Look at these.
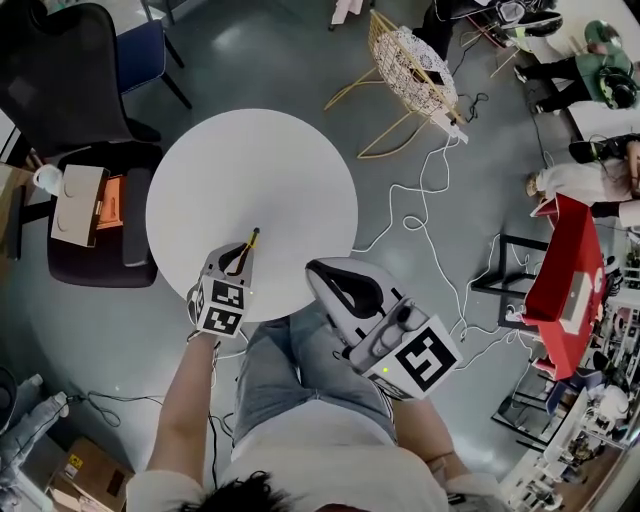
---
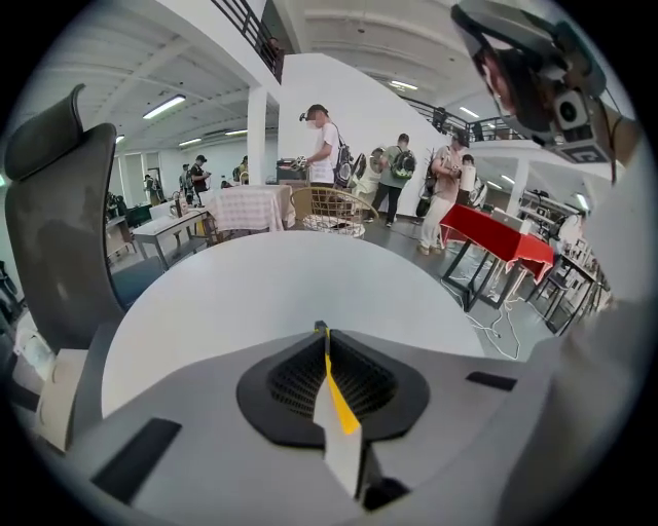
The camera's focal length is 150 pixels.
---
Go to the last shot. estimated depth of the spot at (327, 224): 1.02 metres
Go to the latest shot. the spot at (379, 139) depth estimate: 2.62 metres
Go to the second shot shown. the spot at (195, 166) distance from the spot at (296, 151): 2.22 metres
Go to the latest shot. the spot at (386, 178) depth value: 2.38 metres
